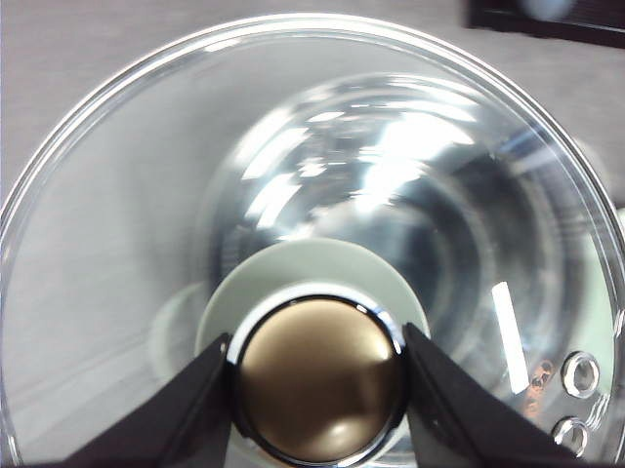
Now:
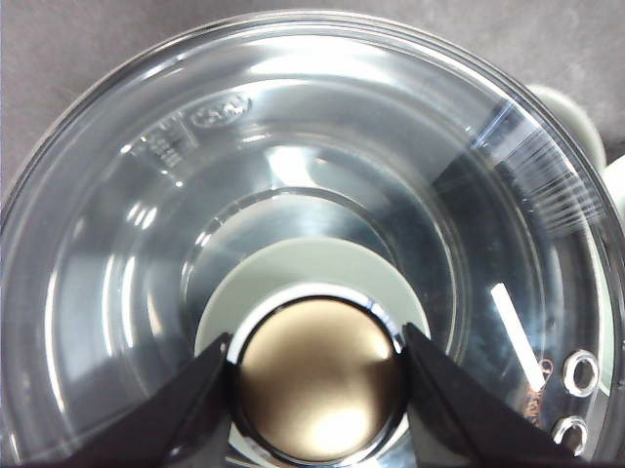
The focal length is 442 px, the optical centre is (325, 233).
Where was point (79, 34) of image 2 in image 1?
[245, 80]
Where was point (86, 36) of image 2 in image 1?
[249, 82]
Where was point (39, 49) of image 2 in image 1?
[216, 85]
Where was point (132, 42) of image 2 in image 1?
[279, 89]
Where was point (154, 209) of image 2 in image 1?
[296, 185]
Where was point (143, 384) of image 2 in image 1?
hidden
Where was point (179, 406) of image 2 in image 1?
on the gripper
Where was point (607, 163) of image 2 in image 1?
out of view
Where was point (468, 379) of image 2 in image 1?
on the gripper
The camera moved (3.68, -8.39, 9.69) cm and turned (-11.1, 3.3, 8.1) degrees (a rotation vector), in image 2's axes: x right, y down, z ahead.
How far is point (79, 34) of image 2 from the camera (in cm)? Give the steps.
Match in image 1: (245, 80)
Lens distortion: small
Without the rotation = (245, 80) rotated by (11.1, -3.3, -8.1) degrees = (180, -10)
Parallax in x = 180 − 79 = 101 px
Pixels from centre = 180 − 325 = -145 px
Depth = (focal length × move right − pixels from centre × move ahead) ÷ parallax = (442 × 3.68 − (-145) × 9.69) ÷ 101 = (1626.56 − (-1405.05)) ÷ 101 = 3031.61 ÷ 101 = 30.0 cm
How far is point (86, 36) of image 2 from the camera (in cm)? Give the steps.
Match in image 1: (249, 82)
Lens distortion: small
Without the rotation = (249, 82) rotated by (11.1, -3.3, -8.1) degrees = (185, -8)
Parallax in x = 185 − 86 = 99 px
Pixels from centre = 185 − 325 = -140 px
Depth = (focal length × move right − pixels from centre × move ahead) ÷ parallax = (442 × 3.68 − (-140) × 9.69) ÷ 99 = (1626.56 − (-1356.6)) ÷ 99 = 2983.16 ÷ 99 = 30.1 cm
